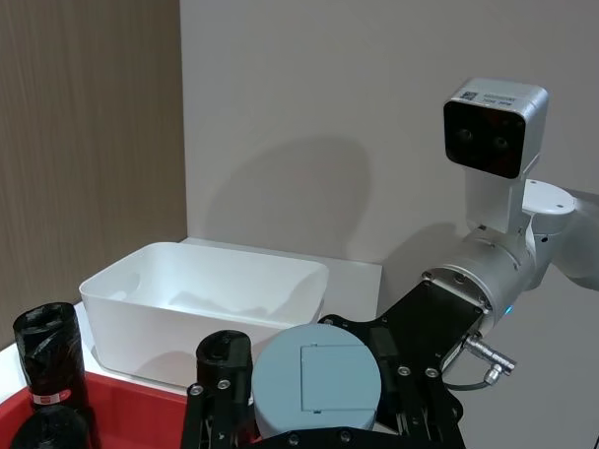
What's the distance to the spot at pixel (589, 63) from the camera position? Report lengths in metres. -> 0.700
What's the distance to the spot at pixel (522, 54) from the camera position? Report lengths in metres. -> 0.720
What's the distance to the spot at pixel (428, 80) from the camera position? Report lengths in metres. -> 0.768
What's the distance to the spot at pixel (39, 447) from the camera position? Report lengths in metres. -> 0.206
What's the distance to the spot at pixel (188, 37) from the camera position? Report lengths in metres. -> 0.857
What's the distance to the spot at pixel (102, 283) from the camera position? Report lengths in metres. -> 0.518
